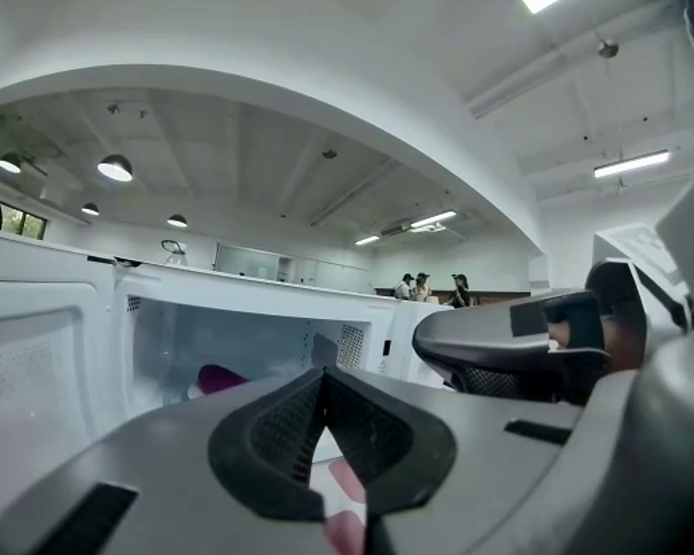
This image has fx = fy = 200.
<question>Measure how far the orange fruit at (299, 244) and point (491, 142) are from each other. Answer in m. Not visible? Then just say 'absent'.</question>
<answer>absent</answer>
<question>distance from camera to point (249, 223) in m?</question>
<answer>4.49 metres</answer>
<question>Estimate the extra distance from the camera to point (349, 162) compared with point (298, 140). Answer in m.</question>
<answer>0.42 metres</answer>
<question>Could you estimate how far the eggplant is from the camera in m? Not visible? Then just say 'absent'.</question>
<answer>0.25 metres</answer>
